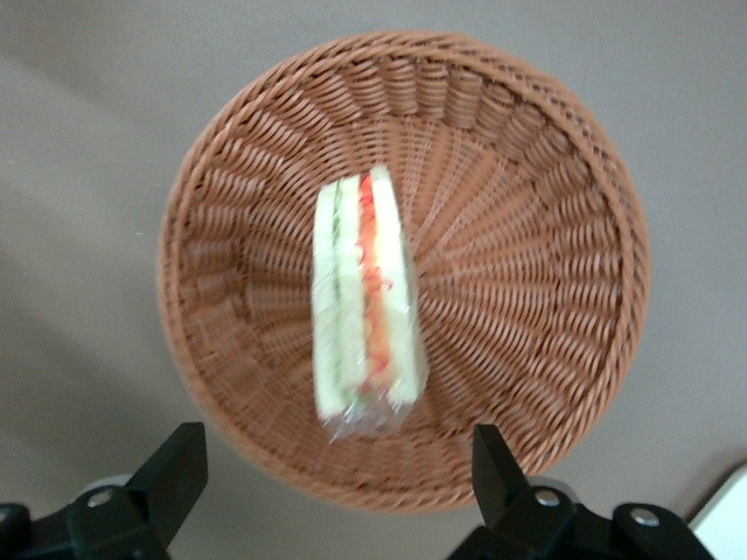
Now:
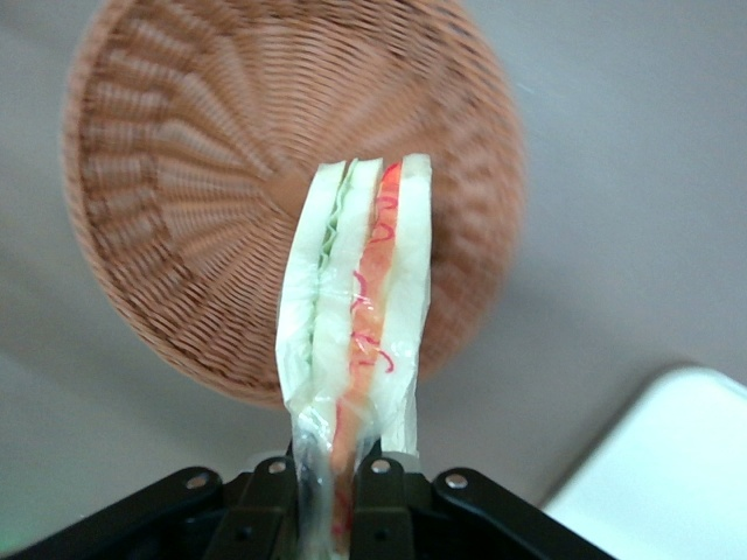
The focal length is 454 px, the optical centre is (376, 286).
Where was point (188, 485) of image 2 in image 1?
on the gripper
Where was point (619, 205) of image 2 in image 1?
[706, 308]
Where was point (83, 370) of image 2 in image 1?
[121, 460]
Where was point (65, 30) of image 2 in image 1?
[160, 108]
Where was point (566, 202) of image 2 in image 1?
[657, 303]
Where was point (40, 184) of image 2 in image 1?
[102, 259]
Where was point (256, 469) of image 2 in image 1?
on the gripper
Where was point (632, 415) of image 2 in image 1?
[712, 509]
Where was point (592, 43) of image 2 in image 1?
[688, 163]
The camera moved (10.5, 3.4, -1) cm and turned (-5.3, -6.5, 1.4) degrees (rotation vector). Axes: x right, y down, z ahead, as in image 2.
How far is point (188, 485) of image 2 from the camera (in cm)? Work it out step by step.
In image 1: it moves with the camera, so can't triangulate
Estimated depth ≈ 10.6 cm
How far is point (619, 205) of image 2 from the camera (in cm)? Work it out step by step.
In image 1: (706, 308)
Lens distortion: small
Corrected for the turn = (706, 308) rotated by (5.3, 6.5, -1.4) degrees = (792, 256)
Shift in x = 792 − 619 = 173 px
Pixels from centre = 792 − 376 = 416 px
Depth = (focal length × move right − pixels from centre × move ahead) ÷ shift = (454 × 10.5 − 416 × (-1)) ÷ 173 = (4767 − (-416)) ÷ 173 = 5183 ÷ 173 = 30.0 cm
